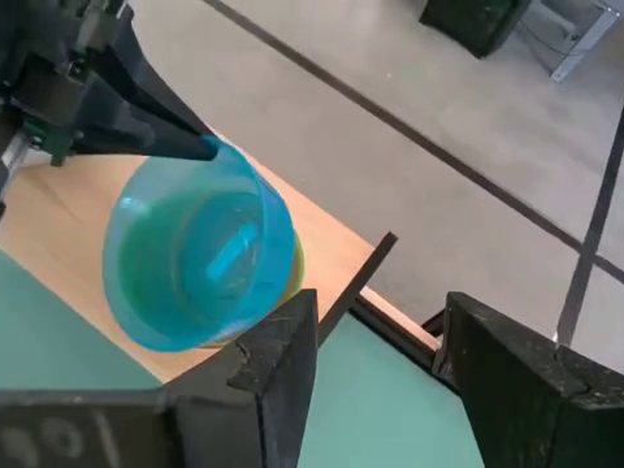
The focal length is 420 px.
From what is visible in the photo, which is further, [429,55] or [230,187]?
[429,55]

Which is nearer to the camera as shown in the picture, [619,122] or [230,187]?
[230,187]

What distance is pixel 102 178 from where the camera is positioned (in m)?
0.368

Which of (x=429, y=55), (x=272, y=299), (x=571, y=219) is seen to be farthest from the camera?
(x=429, y=55)

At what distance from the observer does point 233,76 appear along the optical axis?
1.872 meters

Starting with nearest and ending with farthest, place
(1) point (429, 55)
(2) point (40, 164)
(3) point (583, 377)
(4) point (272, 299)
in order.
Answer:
(3) point (583, 377) → (4) point (272, 299) → (2) point (40, 164) → (1) point (429, 55)

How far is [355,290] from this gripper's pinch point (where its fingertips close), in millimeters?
241

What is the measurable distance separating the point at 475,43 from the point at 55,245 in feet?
8.429

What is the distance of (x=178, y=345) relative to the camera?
23.8cm

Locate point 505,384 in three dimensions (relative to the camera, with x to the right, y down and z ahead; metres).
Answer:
(0.034, 0.027, 0.072)

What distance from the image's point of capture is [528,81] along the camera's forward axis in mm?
2396

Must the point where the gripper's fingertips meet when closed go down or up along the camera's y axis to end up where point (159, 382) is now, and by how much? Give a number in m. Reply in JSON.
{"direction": "down", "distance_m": 0.133}

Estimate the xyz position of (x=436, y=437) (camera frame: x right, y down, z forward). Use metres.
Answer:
(0.144, 0.235, 0.474)

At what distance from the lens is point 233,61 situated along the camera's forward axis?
1924mm

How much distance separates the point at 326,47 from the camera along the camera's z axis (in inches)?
83.84

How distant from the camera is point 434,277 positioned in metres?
1.554

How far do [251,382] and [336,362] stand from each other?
45.3 centimetres

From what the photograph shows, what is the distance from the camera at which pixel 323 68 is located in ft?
6.679

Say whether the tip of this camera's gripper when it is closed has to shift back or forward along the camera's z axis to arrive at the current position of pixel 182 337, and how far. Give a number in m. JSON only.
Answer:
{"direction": "forward", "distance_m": 0.137}

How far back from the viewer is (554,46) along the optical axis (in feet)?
8.336

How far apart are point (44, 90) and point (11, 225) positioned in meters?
0.184

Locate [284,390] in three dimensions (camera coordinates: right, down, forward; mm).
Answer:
(-5, 27, 73)

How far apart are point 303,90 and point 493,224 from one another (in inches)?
40.63

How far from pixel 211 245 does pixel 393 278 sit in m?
1.293

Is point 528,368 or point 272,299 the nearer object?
point 528,368

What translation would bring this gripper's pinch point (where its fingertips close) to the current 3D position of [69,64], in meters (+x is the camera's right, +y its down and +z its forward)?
(-0.127, -0.095, 0.089)

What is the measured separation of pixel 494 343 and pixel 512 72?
278.2 centimetres
